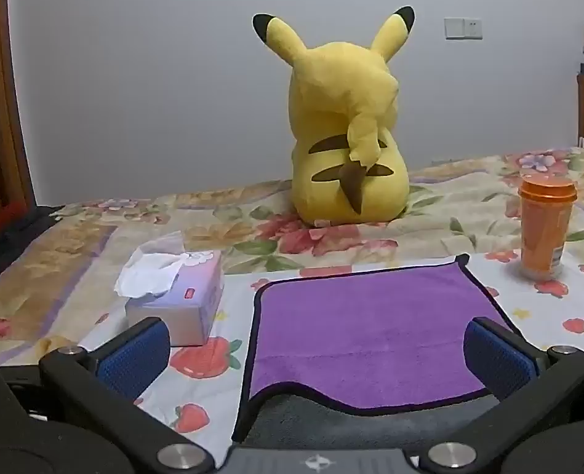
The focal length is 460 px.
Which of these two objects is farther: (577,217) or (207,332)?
(577,217)

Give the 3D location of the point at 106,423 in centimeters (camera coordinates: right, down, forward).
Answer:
(-3.2, 3.2, 6.9)

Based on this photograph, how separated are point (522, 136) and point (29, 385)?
2.104 meters

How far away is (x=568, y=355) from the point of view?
0.284 feet

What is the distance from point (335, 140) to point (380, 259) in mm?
257

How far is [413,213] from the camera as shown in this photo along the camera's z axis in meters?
0.893

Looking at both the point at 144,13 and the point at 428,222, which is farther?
the point at 144,13

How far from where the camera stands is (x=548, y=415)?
0.068m

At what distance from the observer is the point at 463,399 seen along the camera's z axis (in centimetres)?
35.5

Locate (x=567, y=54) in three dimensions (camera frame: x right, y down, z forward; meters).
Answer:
(1.232, -0.817, 1.674)

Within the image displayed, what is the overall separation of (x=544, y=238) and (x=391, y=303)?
0.221 meters

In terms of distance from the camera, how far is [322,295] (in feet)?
1.904

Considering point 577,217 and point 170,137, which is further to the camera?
point 170,137

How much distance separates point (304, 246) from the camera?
2.600 feet

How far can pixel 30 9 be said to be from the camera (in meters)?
1.579

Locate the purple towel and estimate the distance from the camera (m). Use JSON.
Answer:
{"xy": [365, 331], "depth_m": 0.494}

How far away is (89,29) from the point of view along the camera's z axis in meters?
1.635

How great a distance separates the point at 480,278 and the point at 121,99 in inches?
64.33
